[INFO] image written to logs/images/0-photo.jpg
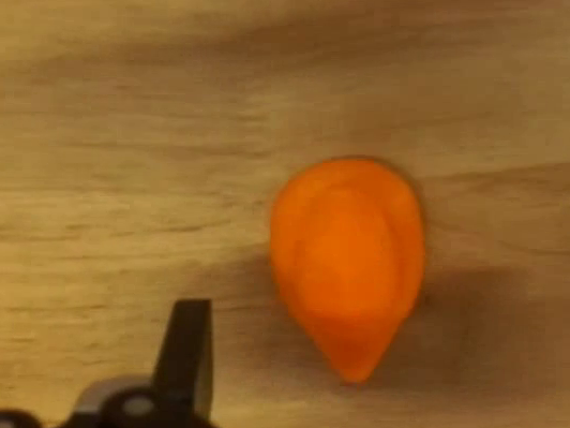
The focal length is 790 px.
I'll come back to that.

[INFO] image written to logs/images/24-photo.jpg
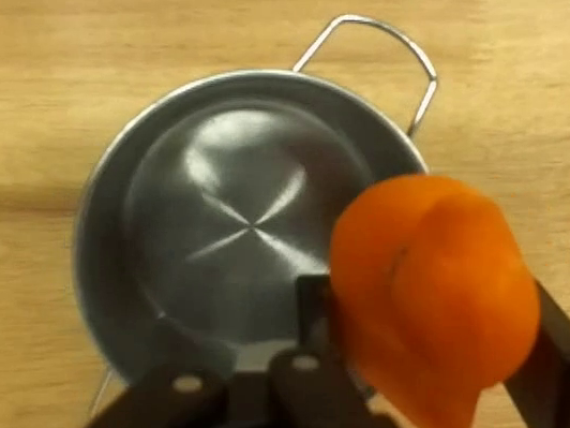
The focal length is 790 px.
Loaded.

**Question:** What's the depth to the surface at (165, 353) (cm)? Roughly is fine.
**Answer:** 22 cm

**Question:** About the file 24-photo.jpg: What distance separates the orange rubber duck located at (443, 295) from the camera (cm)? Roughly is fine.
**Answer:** 14 cm

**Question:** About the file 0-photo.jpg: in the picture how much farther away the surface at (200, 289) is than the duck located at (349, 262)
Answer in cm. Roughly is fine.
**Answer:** 3 cm

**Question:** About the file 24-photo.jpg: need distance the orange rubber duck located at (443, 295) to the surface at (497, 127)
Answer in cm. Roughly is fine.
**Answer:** 15 cm

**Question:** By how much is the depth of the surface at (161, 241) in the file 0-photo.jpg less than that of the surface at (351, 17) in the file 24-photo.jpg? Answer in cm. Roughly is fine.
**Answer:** 5 cm

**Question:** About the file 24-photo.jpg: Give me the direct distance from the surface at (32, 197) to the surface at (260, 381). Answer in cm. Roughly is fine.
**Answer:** 16 cm

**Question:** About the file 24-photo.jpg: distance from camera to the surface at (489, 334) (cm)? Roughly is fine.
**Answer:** 13 cm

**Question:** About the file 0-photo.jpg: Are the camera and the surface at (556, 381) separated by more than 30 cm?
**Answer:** no

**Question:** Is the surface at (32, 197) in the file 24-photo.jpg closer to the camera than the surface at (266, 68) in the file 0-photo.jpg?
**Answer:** no

